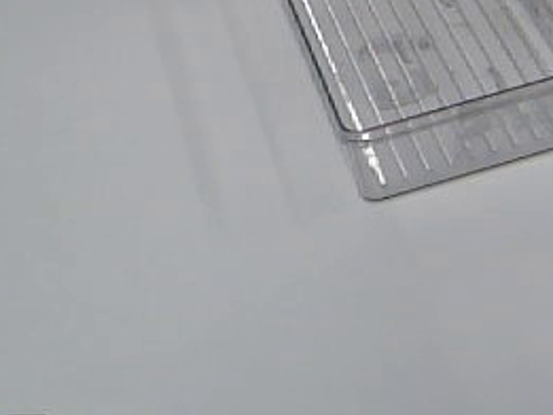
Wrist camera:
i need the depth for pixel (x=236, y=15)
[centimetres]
57.1 cm

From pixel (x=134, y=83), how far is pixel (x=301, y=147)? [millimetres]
102 mm

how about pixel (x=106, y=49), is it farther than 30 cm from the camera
yes

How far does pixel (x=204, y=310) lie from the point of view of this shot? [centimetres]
44.6 cm

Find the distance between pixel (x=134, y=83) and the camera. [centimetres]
54.7 cm

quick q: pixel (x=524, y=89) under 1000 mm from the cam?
yes

